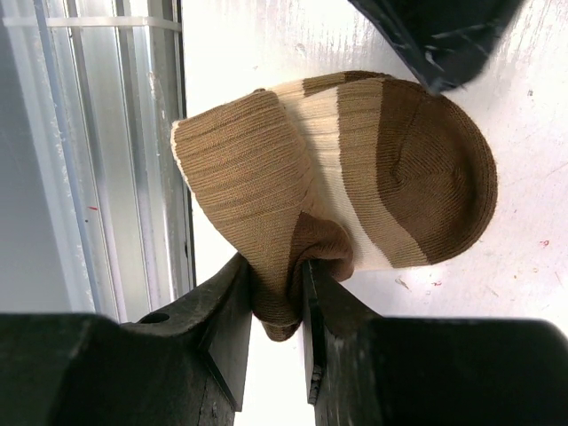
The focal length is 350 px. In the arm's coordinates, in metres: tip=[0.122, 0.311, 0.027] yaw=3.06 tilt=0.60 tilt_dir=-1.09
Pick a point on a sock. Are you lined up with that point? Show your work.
Sock: pixel (241, 154)
Going straight down, the gripper lands at: (294, 236)
Offset right in the picture ≈ -0.004 m
Offset up in the picture ≈ 0.047 m
Picture right, in the arm's axes = (cos(yaw), sin(yaw)) = (cos(3.06), sin(3.06)) = (-0.997, 0.082)
Picture up, in the arm's axes = (-sin(yaw), cos(yaw)) = (-0.082, -0.997)
Move = offset right × picture right + offset up × picture up = -0.004 × (-0.997, 0.082) + 0.047 × (-0.082, -0.997) = (0.000, -0.047) m
Target = tip + move = (0.122, 0.311) + (0.000, -0.047) = (0.122, 0.264) m
Length of the move = √(0.000² + (-0.047)²) = 0.047 m
Lined up (within 0.02 m)? 0.047 ≥ 0.02, so no
